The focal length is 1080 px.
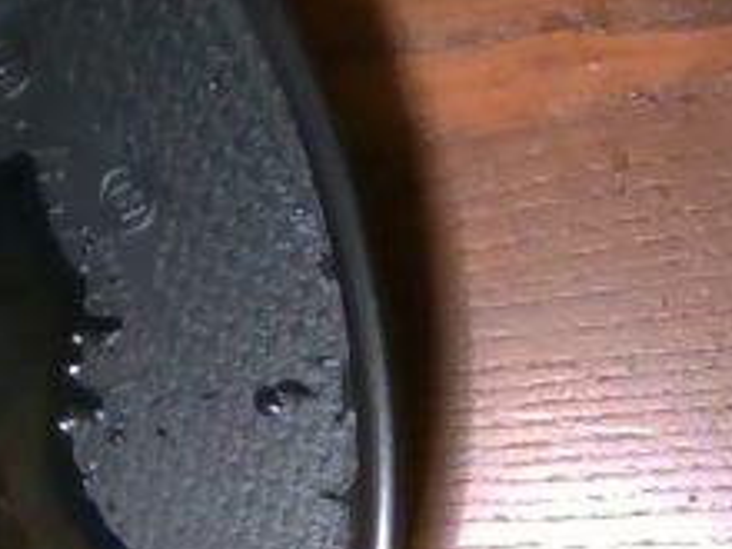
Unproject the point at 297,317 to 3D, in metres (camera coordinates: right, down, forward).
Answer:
(-0.013, 0.008, 0.226)

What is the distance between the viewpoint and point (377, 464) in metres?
0.221

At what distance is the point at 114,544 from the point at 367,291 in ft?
0.289

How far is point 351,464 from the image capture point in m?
0.226

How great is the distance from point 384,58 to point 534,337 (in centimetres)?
6.3

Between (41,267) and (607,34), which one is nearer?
(607,34)

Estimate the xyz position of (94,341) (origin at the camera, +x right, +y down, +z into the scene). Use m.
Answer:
(-0.057, 0.014, 0.249)

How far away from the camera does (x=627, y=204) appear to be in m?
0.198

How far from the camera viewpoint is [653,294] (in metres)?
0.199

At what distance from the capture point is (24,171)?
249 mm

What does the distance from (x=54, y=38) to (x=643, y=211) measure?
131mm

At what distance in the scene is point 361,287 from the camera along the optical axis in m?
0.213

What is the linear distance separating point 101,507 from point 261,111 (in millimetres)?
96

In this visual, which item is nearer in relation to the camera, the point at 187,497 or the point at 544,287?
the point at 544,287

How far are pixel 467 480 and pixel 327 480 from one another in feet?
0.094

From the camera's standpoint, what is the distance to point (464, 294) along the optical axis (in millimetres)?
215

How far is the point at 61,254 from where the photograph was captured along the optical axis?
0.815 ft

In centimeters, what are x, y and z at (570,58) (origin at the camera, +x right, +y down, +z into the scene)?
(3.9, -4.1, 19.8)

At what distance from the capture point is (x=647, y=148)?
7.67 inches

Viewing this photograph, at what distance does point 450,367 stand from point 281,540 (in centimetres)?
5.2

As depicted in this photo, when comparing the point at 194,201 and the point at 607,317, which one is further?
the point at 194,201
